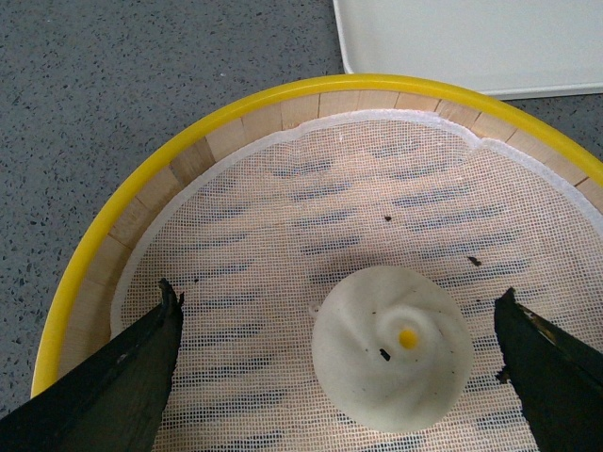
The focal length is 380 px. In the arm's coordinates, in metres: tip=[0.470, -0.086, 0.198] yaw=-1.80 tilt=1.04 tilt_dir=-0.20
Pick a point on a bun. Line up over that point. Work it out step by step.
Bun: pixel (391, 349)
Going straight down, the gripper lands at: (329, 334)
Offset right in the picture ≈ 0.018 m
Offset up in the picture ≈ -0.006 m
Picture right, in the arm's axes = (cos(yaw), sin(yaw)) = (cos(-1.80), sin(-1.80)) = (-0.227, -0.974)
Picture up, in the arm's axes = (-sin(yaw), cos(yaw)) = (0.974, -0.227)
Move = offset right × picture right + offset up × picture up = 0.018 × (-0.227, -0.974) + (-0.006) × (0.974, -0.227) = (-0.010, -0.016) m
Target = tip + move = (0.470, -0.086) + (-0.010, -0.016) = (0.460, -0.102) m
Length of the move = √((-0.010)² + (-0.016)²) = 0.019 m
Already lined up (within 0.02 m)? 0.019 < 0.02, so yes
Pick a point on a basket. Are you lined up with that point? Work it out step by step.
Basket: pixel (471, 42)
Going straight down, the gripper lands at: (329, 334)
Offset right in the picture ≈ 0.102 m
Offset up in the picture ≈ 0.206 m
Picture right, in the arm's axes = (cos(yaw), sin(yaw)) = (cos(-1.80), sin(-1.80)) = (-0.227, -0.974)
Picture up, in the arm's axes = (-sin(yaw), cos(yaw)) = (0.974, -0.227)
Move = offset right × picture right + offset up × picture up = 0.102 × (-0.227, -0.974) + 0.206 × (0.974, -0.227) = (0.177, -0.146) m
Target = tip + move = (0.470, -0.086) + (0.177, -0.146) = (0.647, -0.232) m
Length of the move = √(0.177² + (-0.146)²) = 0.229 m
Lined up (within 0.02 m)? 0.229 ≥ 0.02, so no
